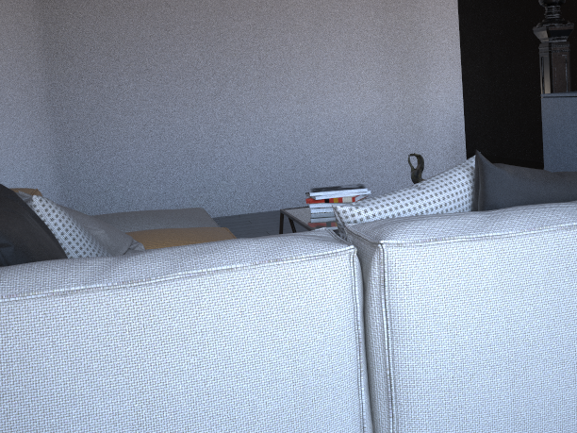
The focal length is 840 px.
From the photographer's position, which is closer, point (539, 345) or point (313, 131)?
point (539, 345)

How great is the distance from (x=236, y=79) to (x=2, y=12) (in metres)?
1.78

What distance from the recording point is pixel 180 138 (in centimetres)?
674

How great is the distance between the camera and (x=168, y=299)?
5.32ft

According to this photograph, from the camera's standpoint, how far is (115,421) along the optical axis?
1.59 metres

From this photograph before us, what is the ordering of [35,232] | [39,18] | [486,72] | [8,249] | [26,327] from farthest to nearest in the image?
[486,72] → [39,18] → [35,232] → [8,249] → [26,327]

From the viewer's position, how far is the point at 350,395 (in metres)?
1.72

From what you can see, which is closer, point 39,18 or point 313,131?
point 39,18

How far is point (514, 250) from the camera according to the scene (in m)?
1.76

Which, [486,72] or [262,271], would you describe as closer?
[262,271]

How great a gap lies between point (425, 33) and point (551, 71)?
198cm

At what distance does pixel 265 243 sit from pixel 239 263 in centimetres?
9

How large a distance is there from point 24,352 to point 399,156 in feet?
19.0

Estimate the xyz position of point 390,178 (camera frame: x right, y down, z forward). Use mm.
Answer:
(878, -324, 7127)

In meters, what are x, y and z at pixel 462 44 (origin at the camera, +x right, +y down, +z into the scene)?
(2.27, -2.24, 10.70)

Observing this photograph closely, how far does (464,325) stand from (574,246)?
0.31 meters

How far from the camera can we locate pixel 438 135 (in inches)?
282

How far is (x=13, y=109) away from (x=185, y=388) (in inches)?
210

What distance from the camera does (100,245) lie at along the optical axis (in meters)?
2.60

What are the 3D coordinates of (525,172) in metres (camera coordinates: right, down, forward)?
(0.60, -0.11, 2.08)

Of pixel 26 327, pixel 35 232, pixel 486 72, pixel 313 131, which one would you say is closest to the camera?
pixel 26 327

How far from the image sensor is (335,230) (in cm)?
331

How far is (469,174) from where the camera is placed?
214 cm
